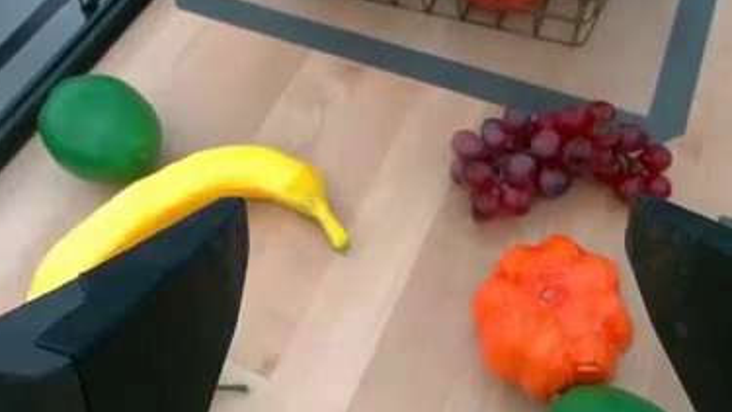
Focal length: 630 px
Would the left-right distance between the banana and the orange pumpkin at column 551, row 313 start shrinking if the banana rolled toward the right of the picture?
yes
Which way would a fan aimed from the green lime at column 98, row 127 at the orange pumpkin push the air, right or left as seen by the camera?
right
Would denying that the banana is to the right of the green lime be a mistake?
yes
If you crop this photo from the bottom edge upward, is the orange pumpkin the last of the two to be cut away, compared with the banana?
no
